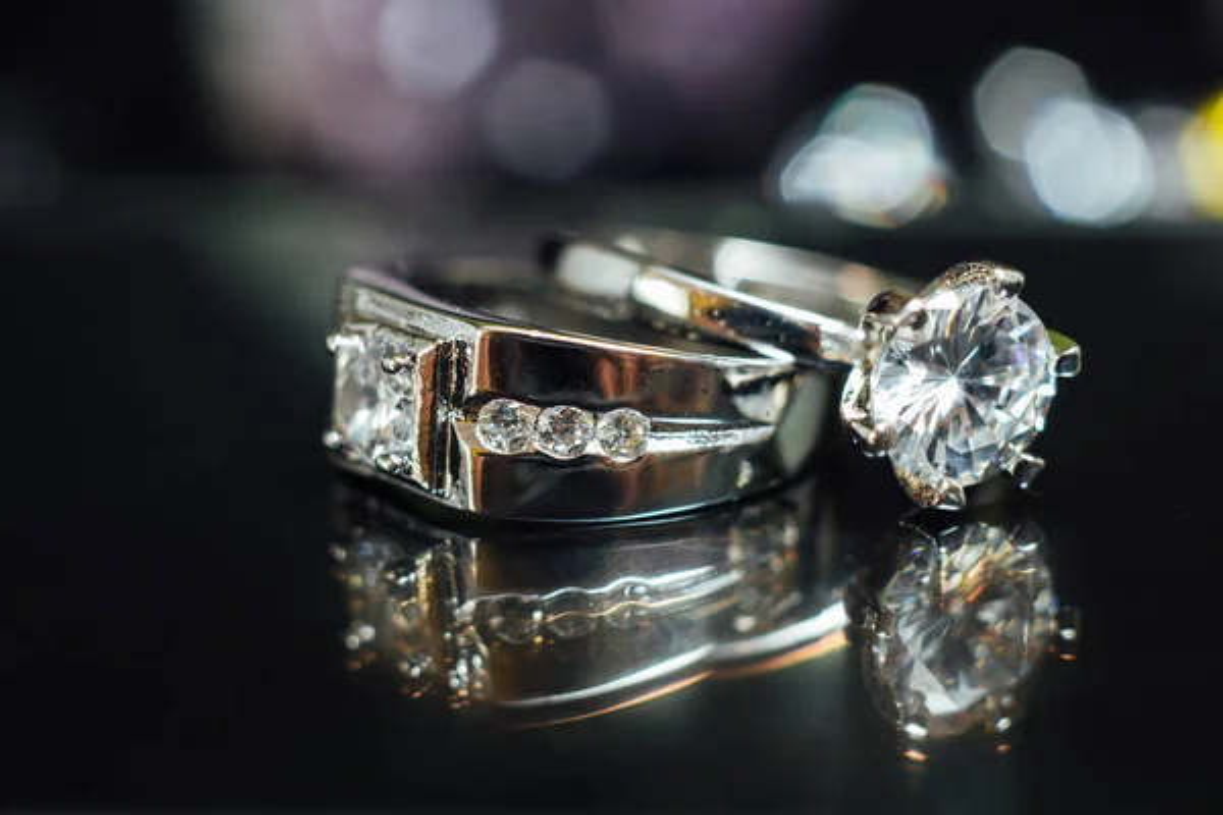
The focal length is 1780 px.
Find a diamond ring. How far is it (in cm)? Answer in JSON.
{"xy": [863, 324], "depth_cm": 6.9}
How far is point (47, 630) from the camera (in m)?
0.064
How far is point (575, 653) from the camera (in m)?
0.062
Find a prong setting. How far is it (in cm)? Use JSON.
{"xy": [948, 382], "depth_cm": 7.0}
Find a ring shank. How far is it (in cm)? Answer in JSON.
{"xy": [579, 371], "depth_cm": 7.0}
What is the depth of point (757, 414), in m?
0.073
